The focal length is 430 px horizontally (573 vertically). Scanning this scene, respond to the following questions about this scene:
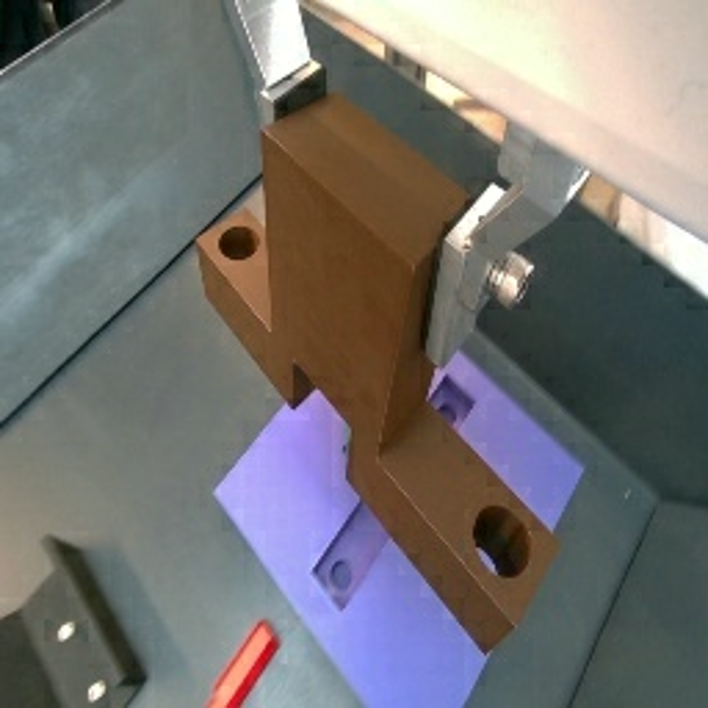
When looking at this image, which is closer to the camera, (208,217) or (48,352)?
(48,352)

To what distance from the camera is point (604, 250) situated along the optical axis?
366mm

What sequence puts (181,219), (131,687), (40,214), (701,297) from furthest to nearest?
(181,219) → (40,214) → (131,687) → (701,297)

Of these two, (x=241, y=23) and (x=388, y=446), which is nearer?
(x=241, y=23)

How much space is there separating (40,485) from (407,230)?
18.76 inches

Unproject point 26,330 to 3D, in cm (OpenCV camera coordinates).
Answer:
(-34.4, -1.9, 45.9)

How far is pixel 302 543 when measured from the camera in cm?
35.7

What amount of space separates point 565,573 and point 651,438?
12.5 cm

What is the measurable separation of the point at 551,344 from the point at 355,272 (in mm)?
374

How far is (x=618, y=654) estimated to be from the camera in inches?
13.90

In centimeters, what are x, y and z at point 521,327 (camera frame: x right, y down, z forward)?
(18.3, -2.0, 45.1)

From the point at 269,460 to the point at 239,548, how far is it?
8.0cm

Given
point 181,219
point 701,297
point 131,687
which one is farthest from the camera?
point 181,219

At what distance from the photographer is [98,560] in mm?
407

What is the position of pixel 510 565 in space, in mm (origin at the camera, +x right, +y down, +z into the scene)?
(60, 58, 156)

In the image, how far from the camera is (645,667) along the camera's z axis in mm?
336

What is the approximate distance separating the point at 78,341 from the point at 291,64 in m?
0.46

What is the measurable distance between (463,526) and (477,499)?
0.41 inches

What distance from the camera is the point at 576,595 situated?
1.272 feet

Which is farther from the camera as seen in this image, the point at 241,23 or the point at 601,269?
the point at 601,269

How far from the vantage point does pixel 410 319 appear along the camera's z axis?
0.12 metres

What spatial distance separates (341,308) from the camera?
135 millimetres

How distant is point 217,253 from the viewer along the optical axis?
0.666 feet
